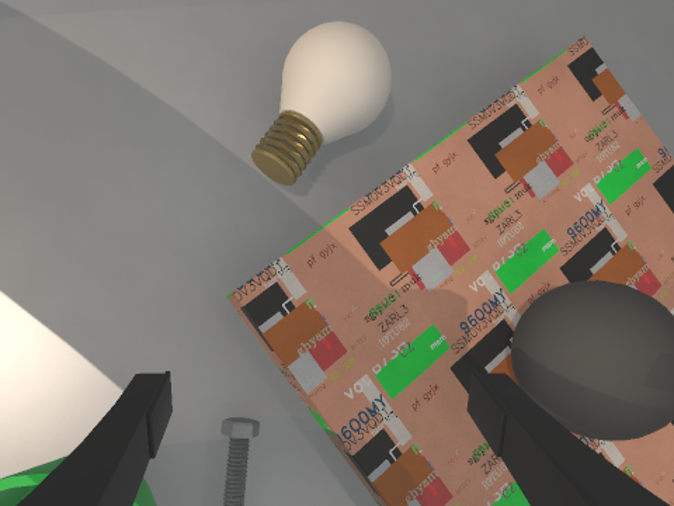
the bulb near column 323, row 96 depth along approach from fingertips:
5 in.
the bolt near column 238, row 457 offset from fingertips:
1 in to the left; 3 in down; 3 in forward.
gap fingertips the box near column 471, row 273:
6 in.
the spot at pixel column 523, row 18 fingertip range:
12 in.
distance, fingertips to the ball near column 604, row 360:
5 in.
